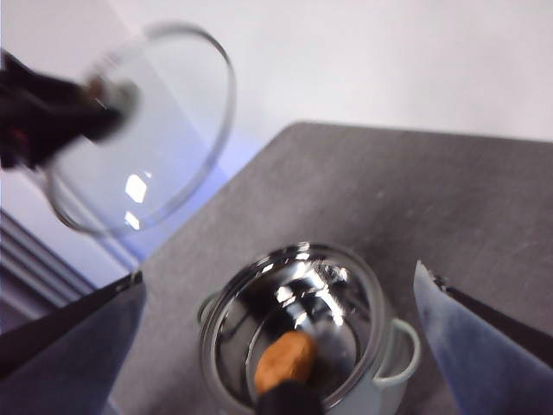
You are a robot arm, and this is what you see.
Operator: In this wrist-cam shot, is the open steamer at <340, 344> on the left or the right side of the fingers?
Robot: Right.
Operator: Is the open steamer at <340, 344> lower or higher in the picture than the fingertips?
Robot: Lower.
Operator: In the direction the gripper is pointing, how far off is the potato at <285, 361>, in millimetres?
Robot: 248 millimetres.
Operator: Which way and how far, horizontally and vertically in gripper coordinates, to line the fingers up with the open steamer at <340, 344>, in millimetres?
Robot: 79 millimetres right / 293 millimetres down.
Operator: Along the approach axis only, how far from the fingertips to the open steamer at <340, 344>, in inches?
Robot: 12.2 inches.
